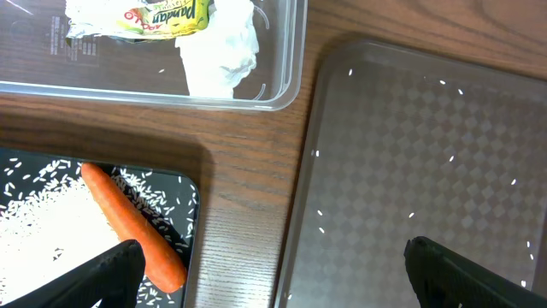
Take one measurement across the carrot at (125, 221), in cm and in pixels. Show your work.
Real size ≈ 13.8 cm
Opposite edges: (81, 168), (179, 286)
Size in pixels = √((179 - 81)² + (286 - 168)²) = 153 px
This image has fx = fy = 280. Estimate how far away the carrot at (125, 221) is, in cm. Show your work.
Depth = focal length × real size / size in pixels = 280 × 13.8 / 153 = 25.3 cm
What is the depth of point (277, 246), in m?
0.283
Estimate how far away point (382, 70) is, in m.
0.284
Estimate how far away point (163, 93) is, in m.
0.266
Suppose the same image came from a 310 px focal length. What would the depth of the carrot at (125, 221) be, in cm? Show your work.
Depth = focal length × real size / size in pixels = 310 × 13.8 / 153 = 28.0 cm
